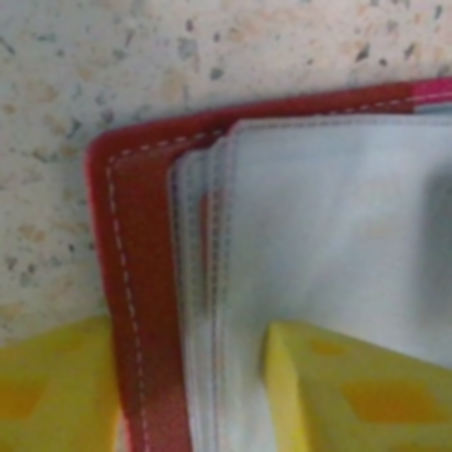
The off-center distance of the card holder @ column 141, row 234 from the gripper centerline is 0.009 m to the left.
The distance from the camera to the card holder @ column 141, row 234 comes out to 0.083 m.
